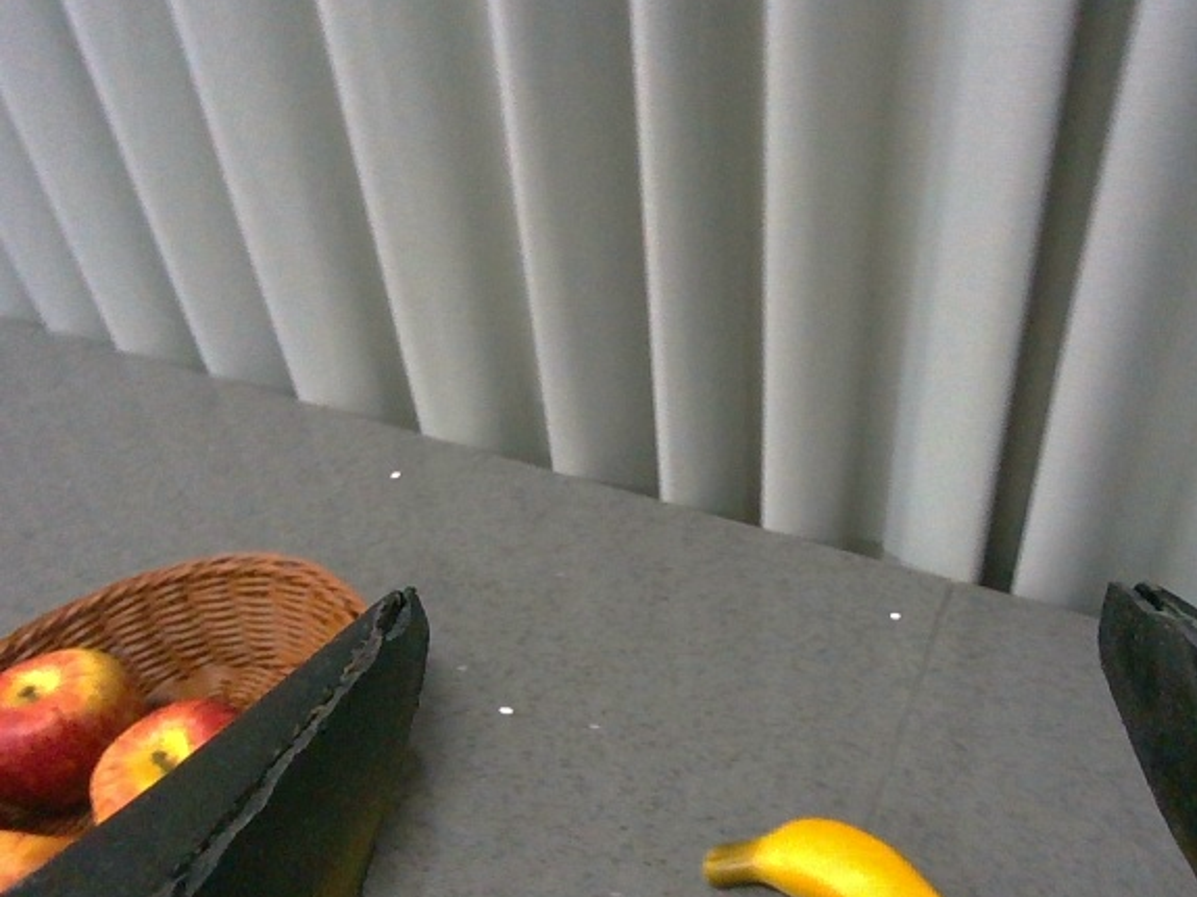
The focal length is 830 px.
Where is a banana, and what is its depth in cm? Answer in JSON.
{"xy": [826, 864], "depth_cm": 35.6}
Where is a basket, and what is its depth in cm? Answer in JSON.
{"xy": [220, 628], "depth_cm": 50.6}
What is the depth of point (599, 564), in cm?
58.9
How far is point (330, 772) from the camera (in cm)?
7.7
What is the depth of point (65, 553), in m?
0.632
